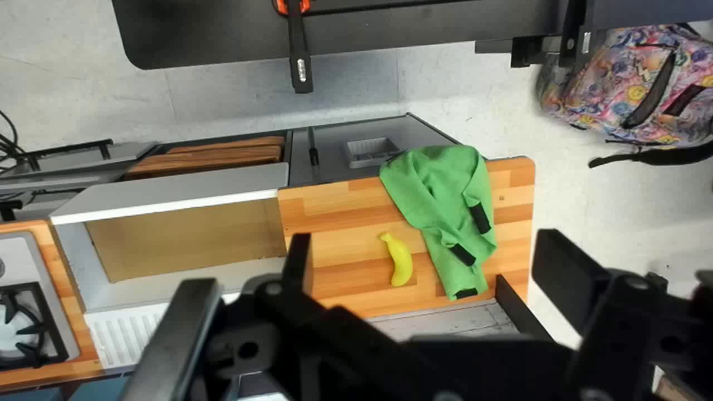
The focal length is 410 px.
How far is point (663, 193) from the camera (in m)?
1.33
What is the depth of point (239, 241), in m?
0.72
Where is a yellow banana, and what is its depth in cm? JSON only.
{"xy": [399, 251], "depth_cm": 62.0}
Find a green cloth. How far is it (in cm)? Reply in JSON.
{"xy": [434, 179], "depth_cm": 58.4}
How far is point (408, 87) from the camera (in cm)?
111.9
